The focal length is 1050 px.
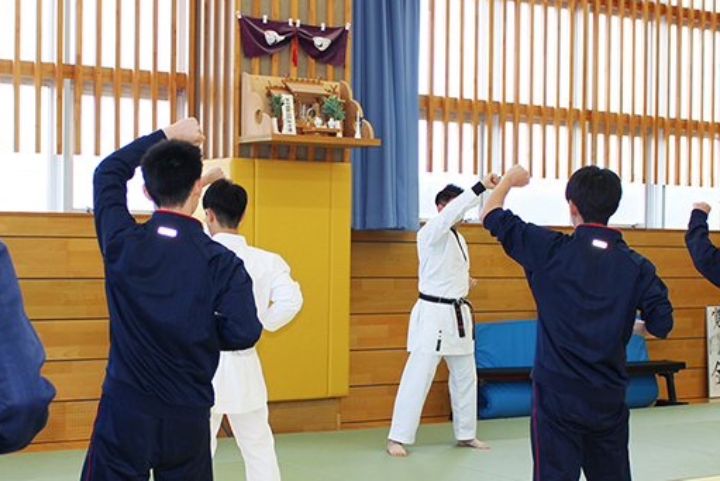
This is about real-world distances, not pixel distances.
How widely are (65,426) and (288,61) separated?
9.33 feet

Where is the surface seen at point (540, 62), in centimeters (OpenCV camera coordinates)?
(151, -149, 916)

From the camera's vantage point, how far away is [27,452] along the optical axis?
20.7ft

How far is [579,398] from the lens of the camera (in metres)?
3.51

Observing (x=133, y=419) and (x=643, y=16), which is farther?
(x=643, y=16)

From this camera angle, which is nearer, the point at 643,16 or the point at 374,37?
the point at 374,37

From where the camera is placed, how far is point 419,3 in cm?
806

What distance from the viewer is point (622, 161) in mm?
9632

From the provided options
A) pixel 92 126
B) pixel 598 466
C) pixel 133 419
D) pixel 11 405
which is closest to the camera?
pixel 11 405

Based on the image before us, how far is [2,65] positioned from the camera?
21.8ft

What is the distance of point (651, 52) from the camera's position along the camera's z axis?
9.85 metres

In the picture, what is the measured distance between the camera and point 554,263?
3628mm

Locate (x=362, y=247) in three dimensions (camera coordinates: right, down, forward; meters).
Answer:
(0.02, 0.05, 7.91)

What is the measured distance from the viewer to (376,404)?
7905 millimetres

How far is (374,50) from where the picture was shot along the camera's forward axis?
779cm

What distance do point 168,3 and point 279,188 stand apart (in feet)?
4.99

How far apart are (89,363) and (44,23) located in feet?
7.35

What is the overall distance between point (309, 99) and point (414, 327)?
5.55 feet

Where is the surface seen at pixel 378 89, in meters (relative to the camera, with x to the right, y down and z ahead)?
(0.13, -1.09, 7.79)

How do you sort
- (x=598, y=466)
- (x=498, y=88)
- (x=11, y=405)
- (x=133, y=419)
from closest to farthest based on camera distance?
(x=11, y=405) < (x=133, y=419) < (x=598, y=466) < (x=498, y=88)

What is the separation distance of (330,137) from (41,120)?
188 cm

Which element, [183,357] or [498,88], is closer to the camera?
[183,357]

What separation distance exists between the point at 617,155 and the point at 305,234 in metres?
3.62
